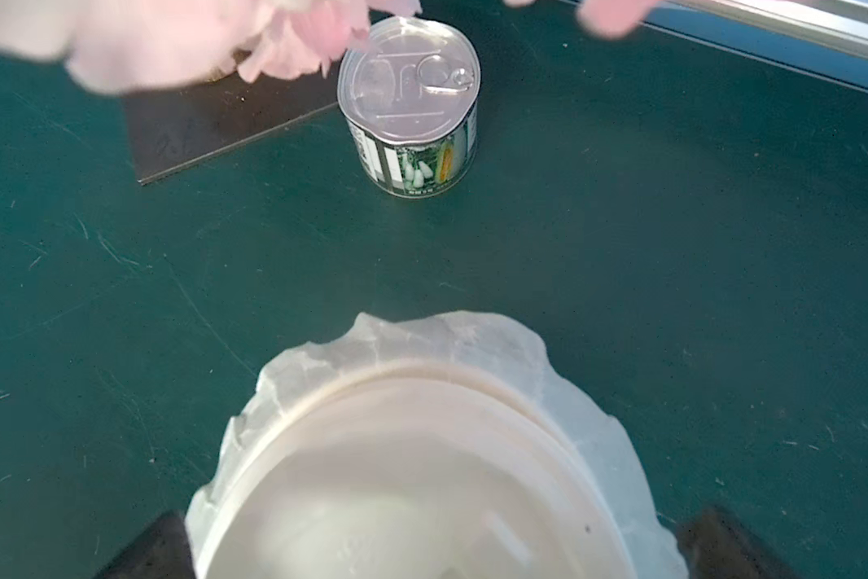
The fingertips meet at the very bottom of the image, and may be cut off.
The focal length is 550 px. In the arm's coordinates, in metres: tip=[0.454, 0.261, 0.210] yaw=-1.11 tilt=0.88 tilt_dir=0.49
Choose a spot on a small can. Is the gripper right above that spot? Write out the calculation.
Small can: pixel (409, 82)
Spot straight below the gripper: (445, 528)
Error right in the image ≈ -0.018 m
Error up in the image ≈ 0.207 m
Image right, in the arm's axes = (cos(yaw), sin(yaw)) = (cos(-1.11), sin(-1.11)) = (0.445, -0.896)
Image up, in the arm's axes = (-sin(yaw), cos(yaw)) = (0.896, 0.445)
Move = error right × image right + error up × image up = -0.018 × (0.445, -0.896) + 0.207 × (0.896, 0.445) = (0.177, 0.108) m
Goal = tip + move = (0.454, 0.261) + (0.177, 0.108) = (0.631, 0.369) m
Length of the move = √(0.177² + 0.108²) = 0.207 m
Lined up (within 0.02 m)? 0.207 ≥ 0.02, so no
